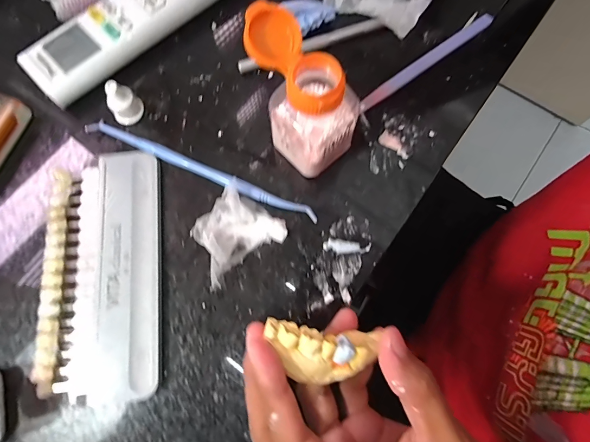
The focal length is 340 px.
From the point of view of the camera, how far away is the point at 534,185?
45.35 inches

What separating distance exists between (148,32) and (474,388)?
433mm

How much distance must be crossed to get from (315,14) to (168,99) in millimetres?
123

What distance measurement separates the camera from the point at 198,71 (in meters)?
0.253

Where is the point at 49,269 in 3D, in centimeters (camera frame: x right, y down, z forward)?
(-14.5, 2.9, 20.1)

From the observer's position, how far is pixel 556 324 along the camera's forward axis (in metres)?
0.258

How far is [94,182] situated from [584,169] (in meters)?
0.382

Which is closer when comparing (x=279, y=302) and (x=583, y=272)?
(x=279, y=302)

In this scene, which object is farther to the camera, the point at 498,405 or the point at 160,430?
the point at 498,405

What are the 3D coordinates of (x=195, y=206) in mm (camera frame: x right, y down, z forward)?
(-65, -9, 222)

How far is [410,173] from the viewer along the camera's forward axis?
22.8 cm

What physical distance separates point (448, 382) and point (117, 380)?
1.139 ft

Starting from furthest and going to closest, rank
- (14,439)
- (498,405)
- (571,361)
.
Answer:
(498,405), (571,361), (14,439)

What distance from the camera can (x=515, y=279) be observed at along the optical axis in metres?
0.350

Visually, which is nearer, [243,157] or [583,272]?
[243,157]

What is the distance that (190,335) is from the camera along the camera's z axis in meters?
0.199

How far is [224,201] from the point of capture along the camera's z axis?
0.216 meters

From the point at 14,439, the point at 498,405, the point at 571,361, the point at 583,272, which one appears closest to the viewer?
the point at 14,439

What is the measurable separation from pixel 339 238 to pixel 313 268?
0.082 feet

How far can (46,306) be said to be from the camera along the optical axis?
7.68 inches

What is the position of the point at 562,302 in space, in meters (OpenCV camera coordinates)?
(0.203, 0.062, 0.262)

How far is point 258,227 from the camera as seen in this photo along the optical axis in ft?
0.706

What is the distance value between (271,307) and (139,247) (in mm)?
89
